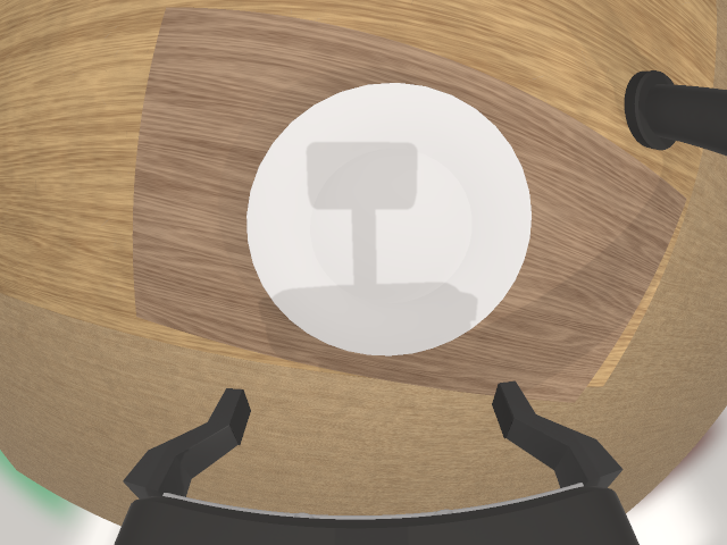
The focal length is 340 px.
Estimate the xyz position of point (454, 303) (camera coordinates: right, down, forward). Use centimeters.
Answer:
(9.3, 3.2, 33.7)

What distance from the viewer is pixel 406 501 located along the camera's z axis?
6.620 ft

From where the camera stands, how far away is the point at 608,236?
32.0 centimetres

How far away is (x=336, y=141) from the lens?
269mm

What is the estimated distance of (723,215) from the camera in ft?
3.752

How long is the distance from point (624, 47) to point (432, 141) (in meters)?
0.254

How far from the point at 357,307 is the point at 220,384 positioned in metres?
1.426

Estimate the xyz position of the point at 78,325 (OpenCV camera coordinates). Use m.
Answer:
(-1.502, 0.279, 1.344)

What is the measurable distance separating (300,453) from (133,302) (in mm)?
1703

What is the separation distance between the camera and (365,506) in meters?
2.041

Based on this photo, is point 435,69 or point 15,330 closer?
point 435,69

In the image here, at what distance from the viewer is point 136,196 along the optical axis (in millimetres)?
290

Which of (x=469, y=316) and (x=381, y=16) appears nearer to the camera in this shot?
(x=381, y=16)

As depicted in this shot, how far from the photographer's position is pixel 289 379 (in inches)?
57.88

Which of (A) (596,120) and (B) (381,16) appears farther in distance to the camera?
(A) (596,120)

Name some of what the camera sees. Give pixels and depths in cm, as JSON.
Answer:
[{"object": "plate", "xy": [389, 219], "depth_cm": 30.6}]

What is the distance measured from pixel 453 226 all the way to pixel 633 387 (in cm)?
228.8

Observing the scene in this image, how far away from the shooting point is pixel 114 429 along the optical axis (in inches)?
67.47
